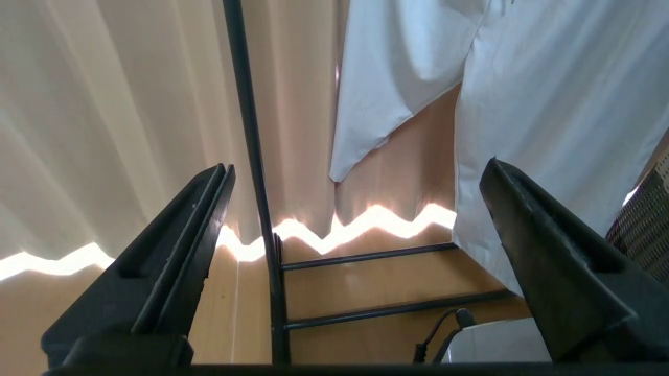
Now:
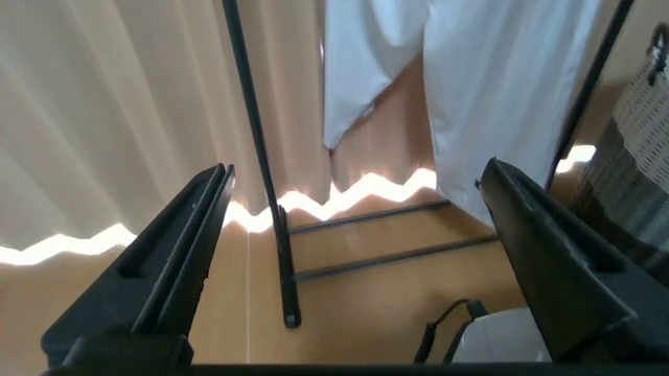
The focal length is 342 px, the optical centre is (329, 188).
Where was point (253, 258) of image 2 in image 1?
[241, 295]
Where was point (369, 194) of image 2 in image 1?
[373, 227]
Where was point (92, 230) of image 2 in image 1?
[62, 249]
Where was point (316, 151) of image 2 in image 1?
[319, 180]
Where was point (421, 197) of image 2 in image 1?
[430, 235]
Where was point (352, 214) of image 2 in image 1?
[354, 250]
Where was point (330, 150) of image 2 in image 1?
[336, 182]
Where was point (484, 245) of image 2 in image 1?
[498, 301]
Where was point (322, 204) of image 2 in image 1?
[322, 237]
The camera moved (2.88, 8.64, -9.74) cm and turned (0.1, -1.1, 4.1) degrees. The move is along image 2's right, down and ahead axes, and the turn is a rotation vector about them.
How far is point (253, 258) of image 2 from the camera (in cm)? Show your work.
Same point in image 1: (241, 295)
Lens distortion: small
Corrected for the turn = (241, 295) rotated by (-0.1, 1.1, -4.1) degrees = (256, 301)
Parallax in y = 301 - 258 = 43 px
Pixels from centre = 301 - 188 = 113 px
Depth = (focal length × move down - pixels from centre × move ahead) / parallax = (342 × 8.64 - 113 × (-9.74)) / 43 = (2954.88 - (-1100.62)) / 43 = 4055.5 / 43 = 94.3 cm
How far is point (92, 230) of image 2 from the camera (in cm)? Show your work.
Same point in image 1: (62, 249)
Lens distortion: small
Corrected for the turn = (62, 249) rotated by (-0.1, 1.1, -4.1) degrees = (77, 267)
Parallax in y = 267 - 230 = 37 px
Pixels from centre = 267 - 188 = 79 px
Depth = (focal length × move down - pixels from centre × move ahead) / parallax = (342 × 8.64 - 79 × (-9.74)) / 37 = (2954.88 - (-769.46)) / 37 = 3724.34 / 37 = 100.7 cm
